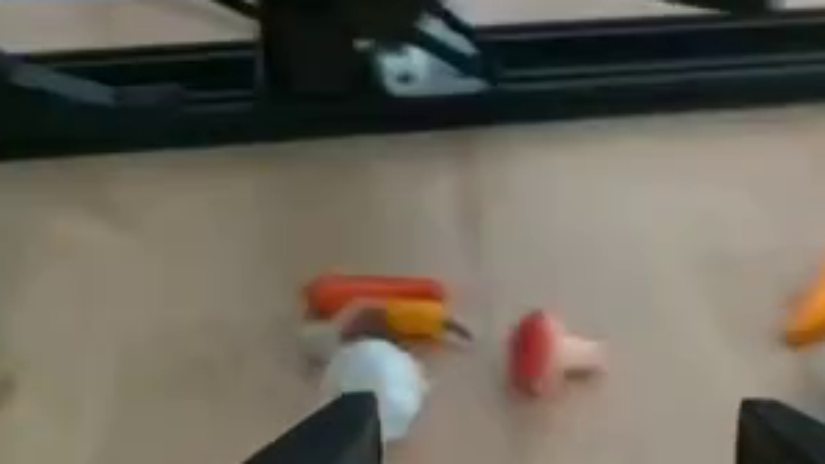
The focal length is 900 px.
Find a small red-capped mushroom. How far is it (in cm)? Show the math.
Location: (559, 357)
Endpoints: (531, 394), (566, 334)
Span in pixels = √((566 − 531)² + (394 − 334)²) = 69 px
Real span ≈ 2.5 cm
Depth = focal length × real span / span in pixels = 900 × 2.5 / 69 = 32.6 cm
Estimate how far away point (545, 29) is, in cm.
49.3
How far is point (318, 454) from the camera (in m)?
0.085
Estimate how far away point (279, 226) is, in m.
0.398
